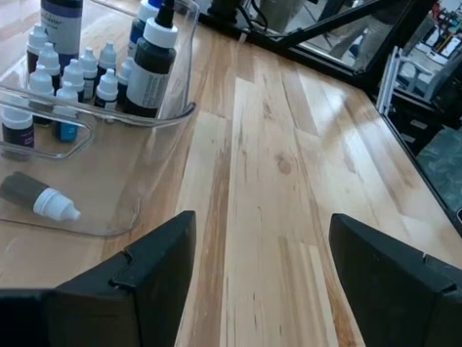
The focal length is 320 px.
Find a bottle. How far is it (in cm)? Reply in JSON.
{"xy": [154, 58], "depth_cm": 27.1}
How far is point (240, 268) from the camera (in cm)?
23.8
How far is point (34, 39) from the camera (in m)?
0.284
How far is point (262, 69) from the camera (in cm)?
58.5
